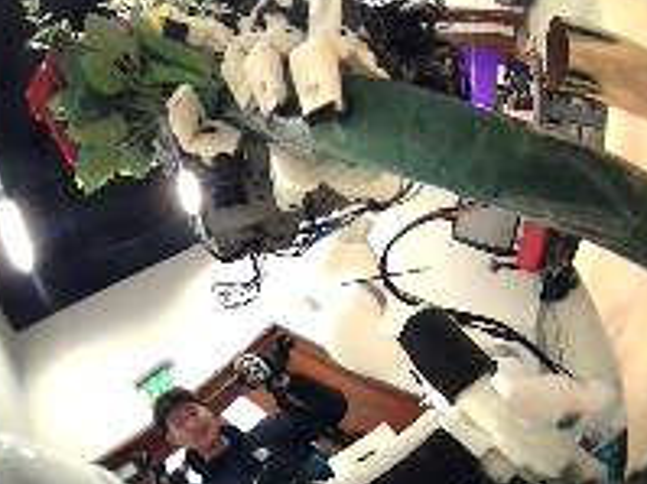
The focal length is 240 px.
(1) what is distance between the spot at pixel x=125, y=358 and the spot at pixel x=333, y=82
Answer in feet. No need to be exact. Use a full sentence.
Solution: Measured point to point, the spot at pixel x=125, y=358 and the spot at pixel x=333, y=82 are 10 feet apart.
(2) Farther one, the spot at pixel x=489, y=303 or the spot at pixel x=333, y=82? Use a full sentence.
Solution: Given the spot at pixel x=489, y=303 and the spot at pixel x=333, y=82, the farther one from the lens is the spot at pixel x=489, y=303.
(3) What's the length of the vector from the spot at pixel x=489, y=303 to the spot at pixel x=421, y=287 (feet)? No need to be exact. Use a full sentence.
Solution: The actual distance between the spot at pixel x=489, y=303 and the spot at pixel x=421, y=287 is close to 2 feet.
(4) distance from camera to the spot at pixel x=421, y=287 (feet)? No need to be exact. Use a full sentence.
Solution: From the viewpoint of this photo, the spot at pixel x=421, y=287 is 7 feet away.
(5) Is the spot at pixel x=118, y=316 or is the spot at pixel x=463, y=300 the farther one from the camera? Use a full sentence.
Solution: Measured from the camera, the farther of the spot at pixel x=118, y=316 and the spot at pixel x=463, y=300 is the spot at pixel x=118, y=316.
